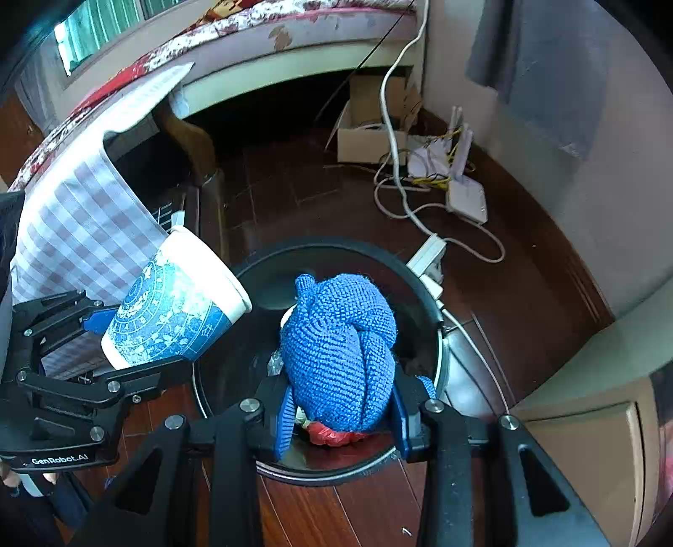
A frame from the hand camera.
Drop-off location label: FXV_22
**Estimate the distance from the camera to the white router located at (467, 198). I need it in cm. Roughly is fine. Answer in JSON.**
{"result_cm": 56}

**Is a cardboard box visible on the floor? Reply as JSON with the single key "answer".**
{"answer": "yes"}

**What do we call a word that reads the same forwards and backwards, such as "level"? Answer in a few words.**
A palindrome

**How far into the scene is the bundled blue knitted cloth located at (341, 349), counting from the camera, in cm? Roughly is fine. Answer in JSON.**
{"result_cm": 8}

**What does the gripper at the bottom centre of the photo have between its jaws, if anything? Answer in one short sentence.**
It has a bundled blue knitted item between its jaws.

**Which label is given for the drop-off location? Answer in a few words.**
FXV_22

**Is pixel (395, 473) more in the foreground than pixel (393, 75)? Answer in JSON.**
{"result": true}

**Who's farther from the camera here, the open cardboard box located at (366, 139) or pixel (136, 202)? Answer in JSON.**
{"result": "open cardboard box located at (366, 139)"}

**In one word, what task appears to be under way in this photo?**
Tidying

